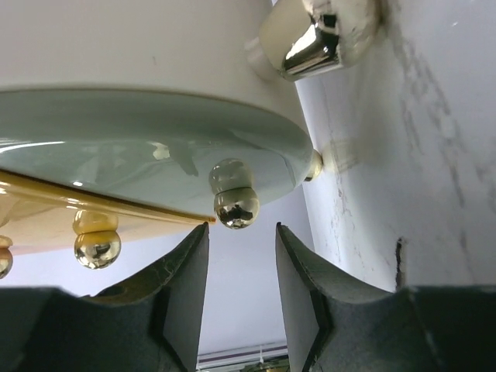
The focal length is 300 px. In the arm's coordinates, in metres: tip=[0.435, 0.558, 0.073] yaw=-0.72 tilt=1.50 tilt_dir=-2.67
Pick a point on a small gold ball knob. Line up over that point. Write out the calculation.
Small gold ball knob: pixel (97, 249)
Where the gripper would land: (242, 229)
Error right in the image ~ -0.005 m
Error up in the image ~ 0.003 m
Image right, in the arm's axes = (cos(yaw), sin(yaw)) = (cos(-0.72), sin(-0.72)) = (0.752, -0.659)
Image up, in the arm's axes = (-sin(yaw), cos(yaw)) = (0.659, 0.752)
Move = error right * image right + error up * image up = -0.005 * (0.752, -0.659) + 0.003 * (0.659, 0.752) = (-0.002, 0.006) m
New position = tip + move = (0.435, 0.558) + (-0.002, 0.006) = (0.433, 0.564) m
Length of the move = sqrt((-0.002)**2 + 0.006**2) = 0.006 m
Lined up to begin with (within 0.02 m)? 0.006 < 0.02, so yes
